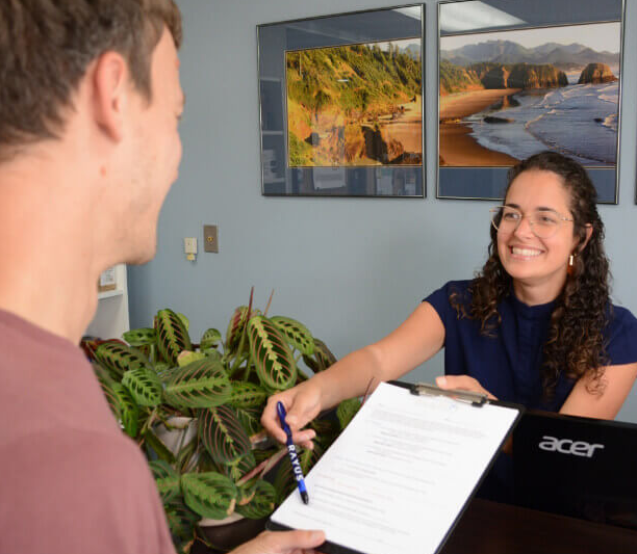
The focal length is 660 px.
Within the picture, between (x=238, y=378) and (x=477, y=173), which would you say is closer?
(x=238, y=378)

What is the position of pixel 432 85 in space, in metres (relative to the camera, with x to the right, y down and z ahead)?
(0.46, -0.78, 2.68)

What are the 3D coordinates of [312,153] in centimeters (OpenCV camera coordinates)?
(-3, -57, 304)

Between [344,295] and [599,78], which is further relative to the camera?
[344,295]

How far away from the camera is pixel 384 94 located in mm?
2793

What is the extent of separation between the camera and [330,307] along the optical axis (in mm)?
3068

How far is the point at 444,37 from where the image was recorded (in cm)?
261

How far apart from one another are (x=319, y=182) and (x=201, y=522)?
2.16m

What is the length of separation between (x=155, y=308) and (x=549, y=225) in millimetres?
2492

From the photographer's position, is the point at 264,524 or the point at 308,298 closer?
the point at 264,524

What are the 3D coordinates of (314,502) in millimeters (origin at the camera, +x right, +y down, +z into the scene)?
(-5, 311, 911)

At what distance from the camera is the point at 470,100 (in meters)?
2.60

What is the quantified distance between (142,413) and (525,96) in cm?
196

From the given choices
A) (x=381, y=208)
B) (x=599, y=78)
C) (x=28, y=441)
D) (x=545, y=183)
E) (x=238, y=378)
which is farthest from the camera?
(x=381, y=208)

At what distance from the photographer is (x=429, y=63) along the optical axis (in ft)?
8.75

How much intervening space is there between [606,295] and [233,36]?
7.36 feet

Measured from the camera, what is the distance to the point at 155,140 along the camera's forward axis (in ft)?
2.04

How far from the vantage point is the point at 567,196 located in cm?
173

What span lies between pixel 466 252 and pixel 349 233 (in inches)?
22.2

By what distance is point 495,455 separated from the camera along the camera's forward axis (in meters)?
0.90

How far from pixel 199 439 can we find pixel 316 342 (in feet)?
1.49

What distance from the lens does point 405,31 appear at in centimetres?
270

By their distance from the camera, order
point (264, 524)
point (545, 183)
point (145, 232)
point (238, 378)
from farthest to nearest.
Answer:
point (545, 183) > point (238, 378) > point (264, 524) > point (145, 232)
